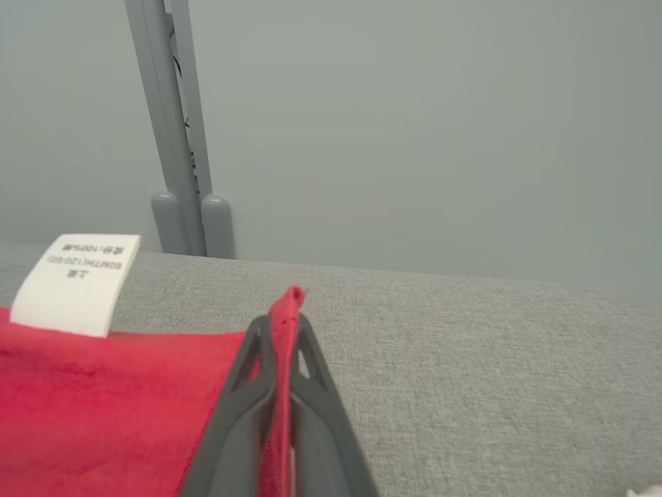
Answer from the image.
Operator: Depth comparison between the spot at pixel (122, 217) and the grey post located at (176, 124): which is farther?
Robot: spot at pixel (122, 217)
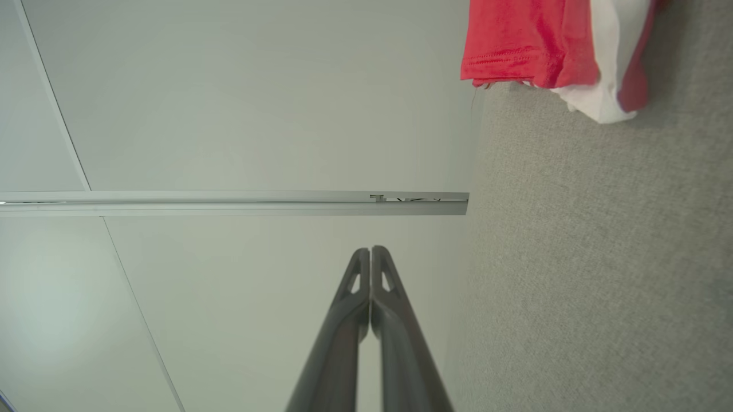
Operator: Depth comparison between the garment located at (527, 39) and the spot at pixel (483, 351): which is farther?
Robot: spot at pixel (483, 351)
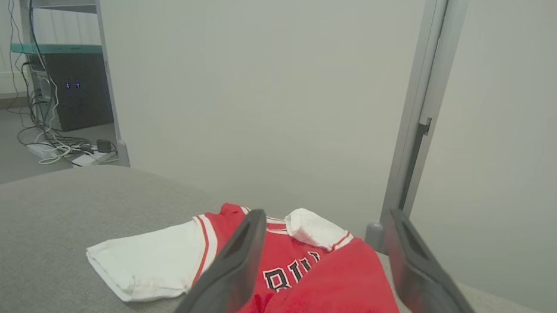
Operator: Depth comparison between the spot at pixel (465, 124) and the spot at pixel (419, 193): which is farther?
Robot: spot at pixel (419, 193)
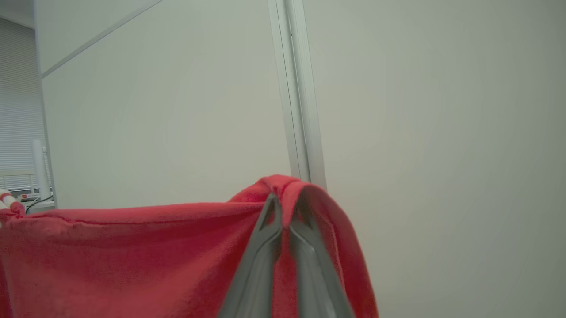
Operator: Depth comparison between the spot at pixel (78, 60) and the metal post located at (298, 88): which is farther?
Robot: spot at pixel (78, 60)
